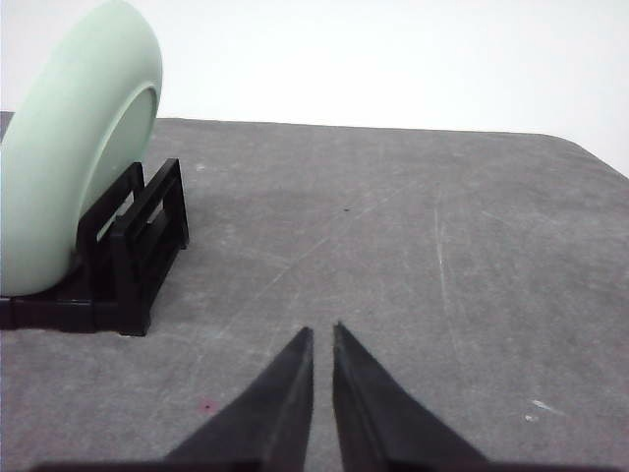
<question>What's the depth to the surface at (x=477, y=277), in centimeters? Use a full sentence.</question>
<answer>The depth of the surface at (x=477, y=277) is 37.0 cm.</answer>
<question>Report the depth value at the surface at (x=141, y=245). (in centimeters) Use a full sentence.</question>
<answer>From the lens, the surface at (x=141, y=245) is about 30.2 cm away.</answer>
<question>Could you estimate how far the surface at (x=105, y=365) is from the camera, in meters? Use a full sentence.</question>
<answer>Measured from the camera, the surface at (x=105, y=365) is 0.271 m away.</answer>
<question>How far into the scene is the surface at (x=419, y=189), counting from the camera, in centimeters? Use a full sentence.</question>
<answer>In camera coordinates, the surface at (x=419, y=189) has a depth of 51.7 cm.</answer>
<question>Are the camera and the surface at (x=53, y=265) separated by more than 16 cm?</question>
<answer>yes</answer>
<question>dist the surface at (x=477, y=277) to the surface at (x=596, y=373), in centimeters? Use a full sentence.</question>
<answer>The real-world distance between the surface at (x=477, y=277) and the surface at (x=596, y=373) is approximately 11.0 cm.</answer>
